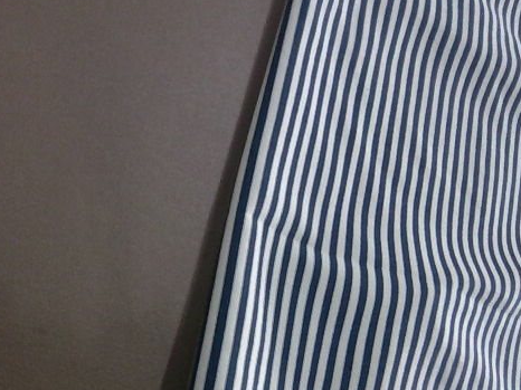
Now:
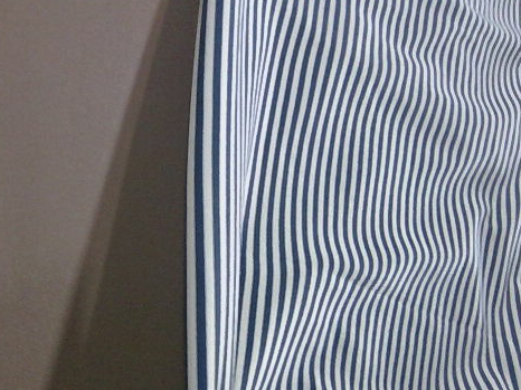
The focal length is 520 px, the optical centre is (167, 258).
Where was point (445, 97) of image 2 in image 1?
out of view
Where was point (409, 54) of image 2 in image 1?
out of view
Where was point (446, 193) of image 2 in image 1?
out of view
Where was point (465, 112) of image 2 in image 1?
out of view
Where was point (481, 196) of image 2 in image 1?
out of view
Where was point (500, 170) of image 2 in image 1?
out of view
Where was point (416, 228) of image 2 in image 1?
out of view
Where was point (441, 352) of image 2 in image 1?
out of view
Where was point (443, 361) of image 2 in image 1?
out of view
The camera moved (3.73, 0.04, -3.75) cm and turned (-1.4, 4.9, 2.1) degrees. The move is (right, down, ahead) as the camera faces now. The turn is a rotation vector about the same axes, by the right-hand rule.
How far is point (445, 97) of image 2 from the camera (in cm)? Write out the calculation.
In image 1: out of view, so can't triangulate
Estimated depth: about 29.0 cm
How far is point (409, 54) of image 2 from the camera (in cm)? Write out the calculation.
In image 1: out of view, so can't triangulate
Estimated depth: about 28.8 cm
